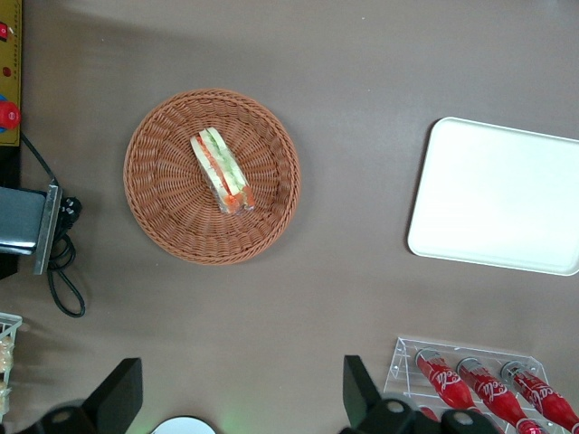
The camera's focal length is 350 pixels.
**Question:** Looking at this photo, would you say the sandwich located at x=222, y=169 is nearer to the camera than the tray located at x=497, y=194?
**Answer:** yes

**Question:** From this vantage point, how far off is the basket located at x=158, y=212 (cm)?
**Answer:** 62.1

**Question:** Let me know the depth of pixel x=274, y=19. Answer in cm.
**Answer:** 59.9

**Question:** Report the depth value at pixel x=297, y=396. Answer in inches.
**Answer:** 28.6

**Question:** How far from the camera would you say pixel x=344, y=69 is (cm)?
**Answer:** 62.2

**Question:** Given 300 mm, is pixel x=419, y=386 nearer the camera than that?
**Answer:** no

